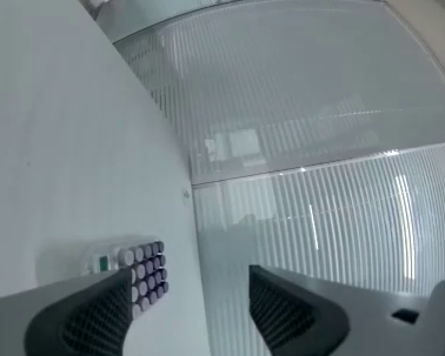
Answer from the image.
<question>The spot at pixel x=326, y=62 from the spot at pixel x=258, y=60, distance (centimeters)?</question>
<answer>Roughly 29.0 centimeters.</answer>
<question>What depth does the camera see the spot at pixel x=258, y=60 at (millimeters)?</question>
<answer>Roughly 674 millimeters.</answer>
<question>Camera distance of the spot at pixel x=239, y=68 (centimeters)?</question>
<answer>Roughly 67.3 centimeters.</answer>
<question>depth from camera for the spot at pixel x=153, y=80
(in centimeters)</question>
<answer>Roughly 71.2 centimeters.</answer>
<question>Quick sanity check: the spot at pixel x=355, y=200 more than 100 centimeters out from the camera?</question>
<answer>No.</answer>
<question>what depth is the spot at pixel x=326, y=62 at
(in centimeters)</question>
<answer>Roughly 64.1 centimeters.</answer>
